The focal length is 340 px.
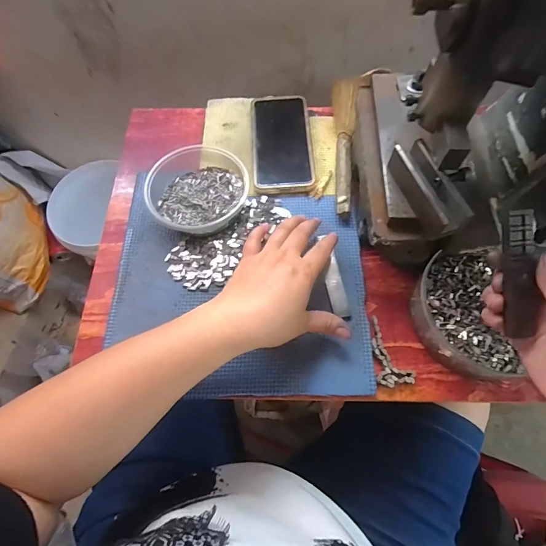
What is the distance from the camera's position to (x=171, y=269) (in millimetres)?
389

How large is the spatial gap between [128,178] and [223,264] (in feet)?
0.657

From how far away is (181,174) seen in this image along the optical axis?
1.409 ft

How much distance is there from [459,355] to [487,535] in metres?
0.372

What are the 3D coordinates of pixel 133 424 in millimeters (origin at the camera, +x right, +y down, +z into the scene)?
(-110, 120, 271)

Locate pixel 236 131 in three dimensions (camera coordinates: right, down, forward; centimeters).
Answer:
(-5.0, -19.5, 47.3)

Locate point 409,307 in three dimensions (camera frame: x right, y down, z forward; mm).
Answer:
(148, 37, 373)

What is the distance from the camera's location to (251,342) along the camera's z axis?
0.284m

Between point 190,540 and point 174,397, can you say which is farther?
point 174,397

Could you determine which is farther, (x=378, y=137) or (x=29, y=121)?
(x=29, y=121)

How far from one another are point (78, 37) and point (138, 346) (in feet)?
2.305

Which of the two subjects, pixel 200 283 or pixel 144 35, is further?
pixel 144 35

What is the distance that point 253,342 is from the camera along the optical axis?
28.4cm

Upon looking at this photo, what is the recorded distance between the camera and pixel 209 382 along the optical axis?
33.0 centimetres

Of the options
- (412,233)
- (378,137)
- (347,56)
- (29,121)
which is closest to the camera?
(412,233)

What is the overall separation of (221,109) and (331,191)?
0.205 meters

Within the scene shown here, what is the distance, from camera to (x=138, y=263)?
1.310ft

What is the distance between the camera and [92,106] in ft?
2.787

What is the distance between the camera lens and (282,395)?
33.8 centimetres

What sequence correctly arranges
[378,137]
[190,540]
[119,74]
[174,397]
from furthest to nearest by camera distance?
[119,74]
[378,137]
[174,397]
[190,540]

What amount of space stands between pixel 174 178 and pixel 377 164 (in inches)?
9.42

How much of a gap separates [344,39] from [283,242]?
42.2 cm

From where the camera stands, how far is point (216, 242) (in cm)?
38.9
